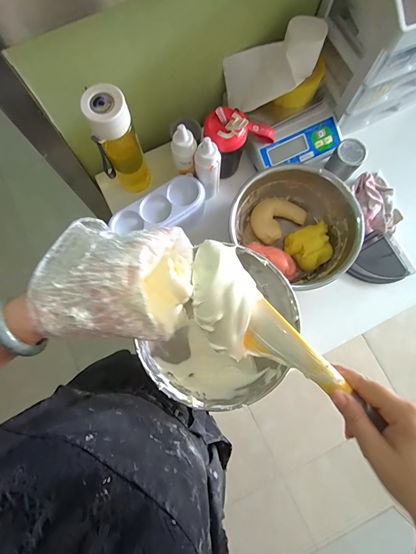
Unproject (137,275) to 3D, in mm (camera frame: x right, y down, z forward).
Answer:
(-68, -2, 303)

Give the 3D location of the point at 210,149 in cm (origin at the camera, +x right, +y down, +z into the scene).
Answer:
(0.4, -23.7, 58.1)

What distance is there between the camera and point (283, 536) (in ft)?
4.405

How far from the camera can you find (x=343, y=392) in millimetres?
297

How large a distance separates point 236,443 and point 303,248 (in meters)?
1.068

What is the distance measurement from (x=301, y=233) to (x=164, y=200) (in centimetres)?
30.2

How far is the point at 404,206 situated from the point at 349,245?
10.15 inches

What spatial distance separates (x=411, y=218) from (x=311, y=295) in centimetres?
30.1

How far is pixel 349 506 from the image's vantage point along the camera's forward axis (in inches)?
53.54

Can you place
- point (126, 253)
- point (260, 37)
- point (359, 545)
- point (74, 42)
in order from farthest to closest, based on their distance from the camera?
1. point (359, 545)
2. point (260, 37)
3. point (74, 42)
4. point (126, 253)

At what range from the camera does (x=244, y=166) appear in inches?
29.20

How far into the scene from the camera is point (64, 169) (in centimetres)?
154.3

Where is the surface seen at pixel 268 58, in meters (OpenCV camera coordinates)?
(0.123, -0.446, 0.640)

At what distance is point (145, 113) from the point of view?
0.687 m

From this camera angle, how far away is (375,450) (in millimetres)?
271

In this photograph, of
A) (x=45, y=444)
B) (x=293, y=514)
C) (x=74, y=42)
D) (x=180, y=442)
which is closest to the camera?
(x=45, y=444)

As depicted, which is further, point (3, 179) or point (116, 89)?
point (3, 179)

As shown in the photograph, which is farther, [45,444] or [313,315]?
[313,315]

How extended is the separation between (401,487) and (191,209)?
53.0cm

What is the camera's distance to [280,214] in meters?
0.710

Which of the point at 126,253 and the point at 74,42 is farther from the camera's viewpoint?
the point at 74,42

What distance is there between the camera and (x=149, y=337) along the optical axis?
13.07 inches

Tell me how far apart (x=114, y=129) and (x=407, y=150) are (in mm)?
704
